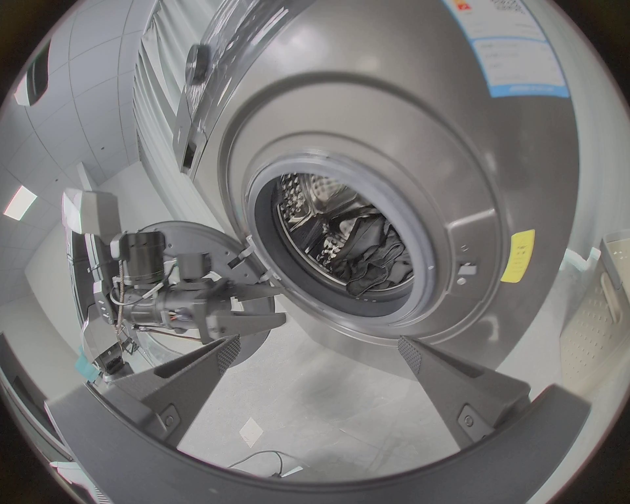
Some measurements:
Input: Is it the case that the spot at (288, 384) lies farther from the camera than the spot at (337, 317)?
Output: Yes.
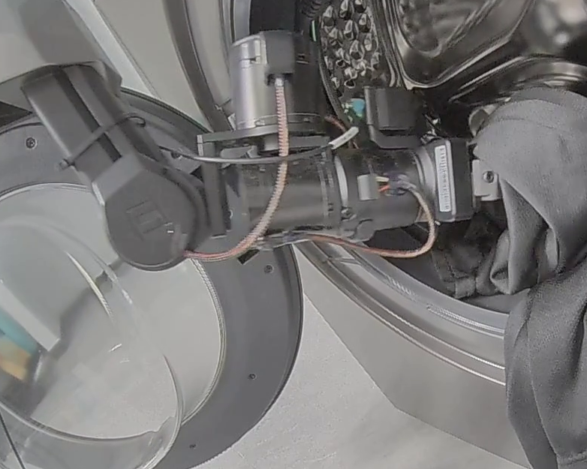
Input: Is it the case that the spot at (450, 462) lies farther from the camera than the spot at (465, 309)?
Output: Yes.
